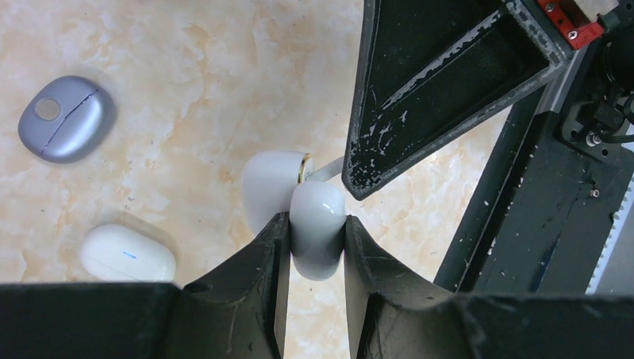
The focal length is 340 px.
Q1. Checking: how far is the spot at x=4, y=13 from my camera right now? Answer in millimetres.
A1. 244 mm

Q2. Checking: how far is the spot at x=471, y=247 from my camera right now? Answer in millimetres.
A2. 329 mm

Q3. Checking: how far is the spot at x=360, y=353 from my camera right now? Answer in millimetres.
A3. 82 mm

Q4. Checking: how far is the spot at x=303, y=121 from my camera right now? Answer in millimetres.
A4. 288 mm

Q5. Checking: how far is the spot at x=163, y=36 from my camera right now? Answer in millimetres.
A5. 265 mm

